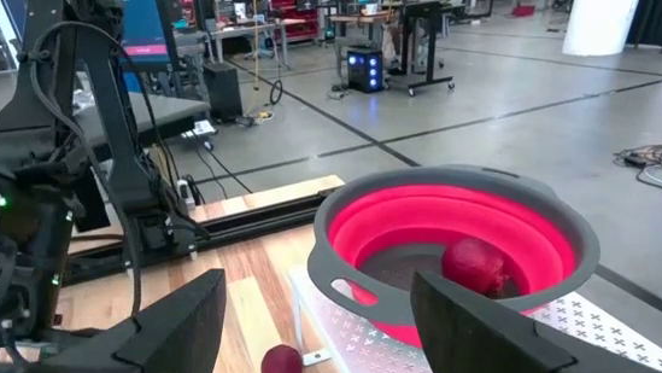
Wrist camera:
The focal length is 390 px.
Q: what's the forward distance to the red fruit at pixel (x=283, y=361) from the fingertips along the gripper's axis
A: About 24.8cm.
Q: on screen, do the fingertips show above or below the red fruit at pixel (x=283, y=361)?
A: Above.
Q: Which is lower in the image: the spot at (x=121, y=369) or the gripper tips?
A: The spot at (x=121, y=369).
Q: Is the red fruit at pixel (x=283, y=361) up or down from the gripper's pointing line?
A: Down.
